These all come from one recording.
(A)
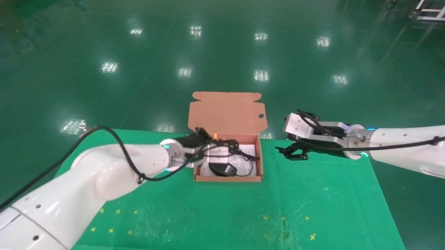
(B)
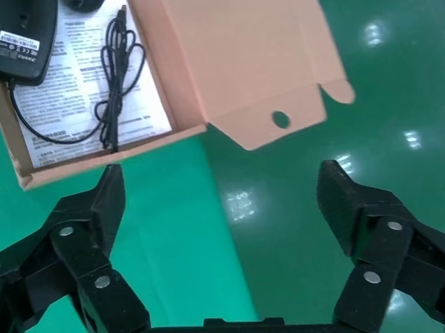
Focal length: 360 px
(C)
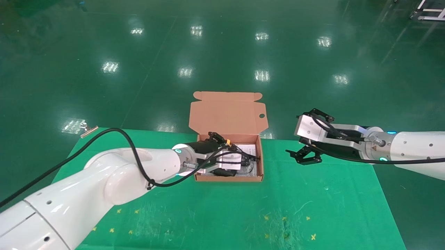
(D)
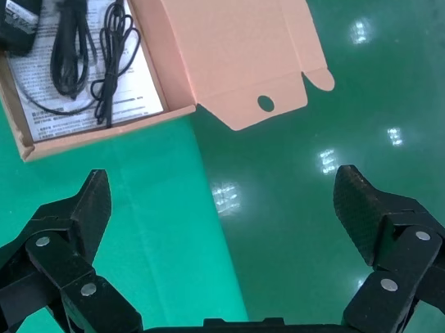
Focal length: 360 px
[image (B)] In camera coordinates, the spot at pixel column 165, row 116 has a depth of 39.8 centimeters.
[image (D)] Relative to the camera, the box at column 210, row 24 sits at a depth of 40.4 centimeters.
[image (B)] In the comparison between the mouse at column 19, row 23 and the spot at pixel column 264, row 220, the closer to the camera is the mouse at column 19, row 23.
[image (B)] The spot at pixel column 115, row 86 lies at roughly 36.4 centimeters from the camera.
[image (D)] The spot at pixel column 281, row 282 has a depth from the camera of 51.0 centimeters.
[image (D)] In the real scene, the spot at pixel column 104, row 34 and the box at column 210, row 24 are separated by 12.0 centimeters, point to point.
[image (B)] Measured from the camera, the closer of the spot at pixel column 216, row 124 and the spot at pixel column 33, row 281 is the spot at pixel column 33, row 281.
